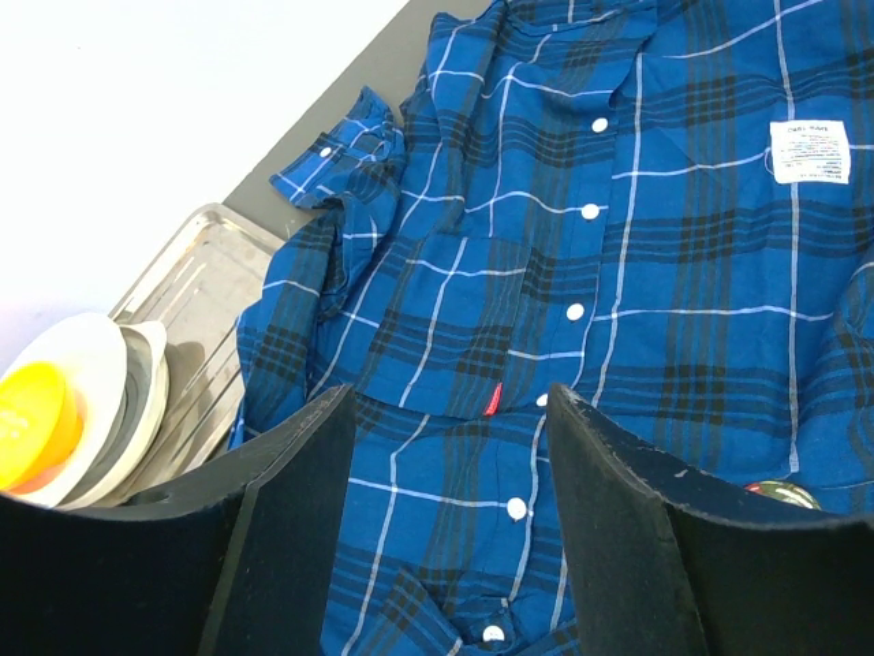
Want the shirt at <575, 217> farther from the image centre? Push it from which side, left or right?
left
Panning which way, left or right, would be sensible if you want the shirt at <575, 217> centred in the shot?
right
